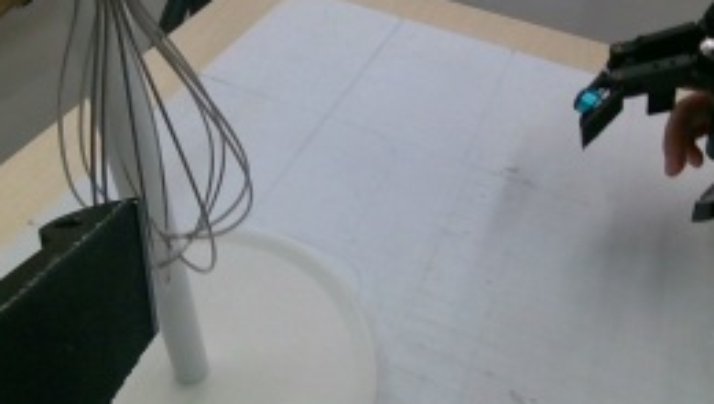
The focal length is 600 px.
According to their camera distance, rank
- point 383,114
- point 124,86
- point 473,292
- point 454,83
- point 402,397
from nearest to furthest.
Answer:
point 124,86 < point 402,397 < point 473,292 < point 383,114 < point 454,83

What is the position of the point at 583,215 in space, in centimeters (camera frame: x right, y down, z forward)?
(17.9, 1.1, 46.2)

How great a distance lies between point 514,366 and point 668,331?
116mm

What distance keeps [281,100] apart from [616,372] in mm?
344

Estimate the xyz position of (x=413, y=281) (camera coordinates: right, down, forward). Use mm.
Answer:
(39, 54, 406)

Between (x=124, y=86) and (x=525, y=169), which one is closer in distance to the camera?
(x=124, y=86)

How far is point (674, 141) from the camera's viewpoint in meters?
0.402

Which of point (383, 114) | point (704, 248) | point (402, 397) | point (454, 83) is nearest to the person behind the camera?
point (402, 397)

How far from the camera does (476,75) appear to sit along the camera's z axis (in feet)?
1.918

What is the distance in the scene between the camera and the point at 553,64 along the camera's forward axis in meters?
0.610

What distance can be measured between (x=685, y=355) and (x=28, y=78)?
1.661m

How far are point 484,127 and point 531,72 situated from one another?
0.112 m

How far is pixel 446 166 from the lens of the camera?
1.602 ft

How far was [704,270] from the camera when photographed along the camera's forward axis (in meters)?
0.432

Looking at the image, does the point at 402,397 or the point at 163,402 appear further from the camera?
the point at 402,397

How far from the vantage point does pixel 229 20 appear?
63.4 centimetres

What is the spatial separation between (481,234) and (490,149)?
0.327 ft

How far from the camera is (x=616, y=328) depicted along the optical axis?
391mm

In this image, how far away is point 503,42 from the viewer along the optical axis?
0.660 meters

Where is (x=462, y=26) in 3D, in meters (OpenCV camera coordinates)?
(0.121, -0.201, 0.672)

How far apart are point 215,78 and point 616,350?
15.68 inches

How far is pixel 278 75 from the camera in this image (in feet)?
1.831

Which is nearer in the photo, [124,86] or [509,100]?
[124,86]
